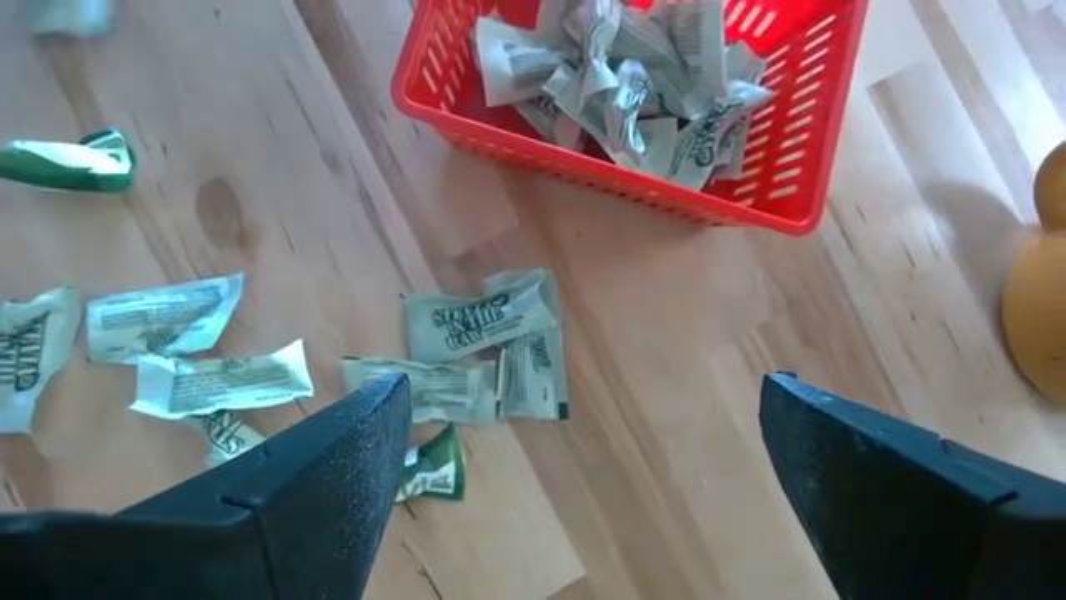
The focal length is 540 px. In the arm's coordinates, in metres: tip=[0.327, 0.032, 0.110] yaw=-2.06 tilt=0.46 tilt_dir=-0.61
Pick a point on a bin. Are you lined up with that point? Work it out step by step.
Bin: pixel (783, 159)
Going straight down, the gripper lands at: (553, 373)
Error right in the image ≈ 0.089 m
Error up in the image ≈ 0.084 m
Image right, in the arm's axes = (cos(yaw), sin(yaw)) = (cos(-2.06), sin(-2.06)) = (-0.470, -0.883)
Image up, in the arm's axes = (-sin(yaw), cos(yaw)) = (0.883, -0.470)
Move = error right × image right + error up × image up = 0.089 × (-0.470, -0.883) + 0.084 × (0.883, -0.470) = (0.032, -0.118) m
Goal = tip + move = (0.327, 0.032) + (0.032, -0.118) = (0.359, -0.086) m
Distance to move = √(0.032² + (-0.118)²) = 0.122 m
Lined up (within 0.02 m)? 0.122 ≥ 0.02, so no
